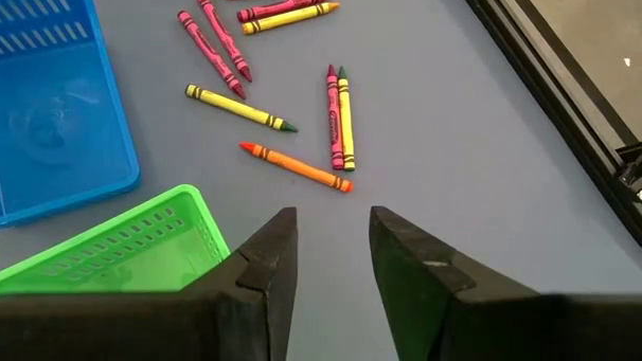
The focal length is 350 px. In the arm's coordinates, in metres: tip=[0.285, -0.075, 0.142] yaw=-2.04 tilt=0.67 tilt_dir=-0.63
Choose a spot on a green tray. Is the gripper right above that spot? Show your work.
Green tray: at (153, 249)
Spot straight below the gripper: (291, 256)
Gap right in the image ≈ -0.096 m
Gap up in the image ≈ 0.004 m
Image right, in the arm's axes = (cos(yaw), sin(yaw)) = (cos(-2.04), sin(-2.04)) = (-0.452, -0.892)
Image up, in the arm's axes = (-sin(yaw), cos(yaw)) = (0.892, -0.452)
Move = gap right · image right + gap up · image up = -0.096 · (-0.452, -0.892) + 0.004 · (0.892, -0.452) = (0.047, 0.084) m
Target = tip + move = (0.285, -0.075) + (0.047, 0.084) = (0.332, 0.009) m
Length of the move = √(0.047² + 0.084²) = 0.096 m
Lined up (within 0.02 m)? 0.096 ≥ 0.02, so no
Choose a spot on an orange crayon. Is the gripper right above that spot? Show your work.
Orange crayon: at (256, 149)
Spot straight below the gripper: (291, 256)
Gap right in the image ≈ -0.028 m
Gap up in the image ≈ 0.078 m
Image right, in the arm's axes = (cos(yaw), sin(yaw)) = (cos(-2.04), sin(-2.04)) = (-0.452, -0.892)
Image up, in the arm's axes = (-sin(yaw), cos(yaw)) = (0.892, -0.452)
Move = gap right · image right + gap up · image up = -0.028 · (-0.452, -0.892) + 0.078 · (0.892, -0.452) = (0.082, -0.010) m
Target = tip + move = (0.285, -0.075) + (0.082, -0.010) = (0.367, -0.085) m
Length of the move = √(0.082² + (-0.010)²) = 0.083 m
Lined up (within 0.02 m)? 0.083 ≥ 0.02, so no
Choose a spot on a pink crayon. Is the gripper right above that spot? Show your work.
Pink crayon: at (306, 0)
Spot straight below the gripper: (291, 256)
Gap right in the image ≈ 0.010 m
Gap up in the image ≈ 0.219 m
Image right, in the arm's axes = (cos(yaw), sin(yaw)) = (cos(-2.04), sin(-2.04)) = (-0.452, -0.892)
Image up, in the arm's axes = (-sin(yaw), cos(yaw)) = (0.892, -0.452)
Move = gap right · image right + gap up · image up = 0.010 · (-0.452, -0.892) + 0.219 · (0.892, -0.452) = (0.191, -0.108) m
Target = tip + move = (0.285, -0.075) + (0.191, -0.108) = (0.476, -0.183) m
Length of the move = √(0.191² + (-0.108)²) = 0.219 m
Lined up (within 0.02 m)? 0.219 ≥ 0.02, so no
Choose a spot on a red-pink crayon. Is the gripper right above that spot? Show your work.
Red-pink crayon: at (186, 20)
Spot straight below the gripper: (291, 256)
Gap right in the image ≈ -0.089 m
Gap up in the image ≈ 0.185 m
Image right, in the arm's axes = (cos(yaw), sin(yaw)) = (cos(-2.04), sin(-2.04)) = (-0.452, -0.892)
Image up, in the arm's axes = (-sin(yaw), cos(yaw)) = (0.892, -0.452)
Move = gap right · image right + gap up · image up = -0.089 · (-0.452, -0.892) + 0.185 · (0.892, -0.452) = (0.205, -0.004) m
Target = tip + move = (0.285, -0.075) + (0.205, -0.004) = (0.490, -0.079) m
Length of the move = √(0.205² + (-0.004)²) = 0.205 m
Lined up (within 0.02 m)? 0.205 ≥ 0.02, so no
